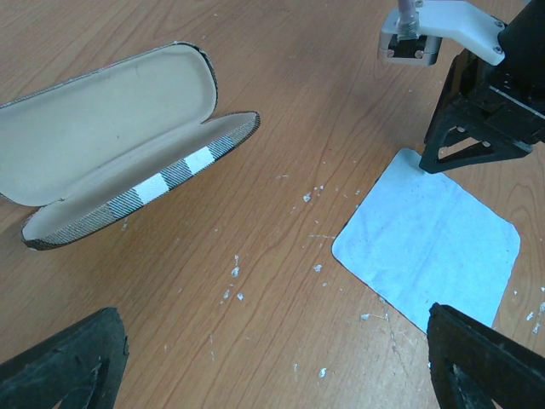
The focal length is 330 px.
wrist cam says up or down from the gripper's centerline for the case? Up in the wrist-cam view.
Need the left-right offset of the light-blue cloth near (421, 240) wrt the fingertips. Roughly is fine. Around 0.12 m to the right.
fingertips to the case, forward component along the gripper's pointing direction only? Roughly is fine. About 0.14 m, forward only.
Check whether the case lies right of the TCP. No
If we only count the gripper's forward direction, how far is the light-blue cloth from the fingertips? Roughly is fine. Roughly 0.16 m ahead of the tips.
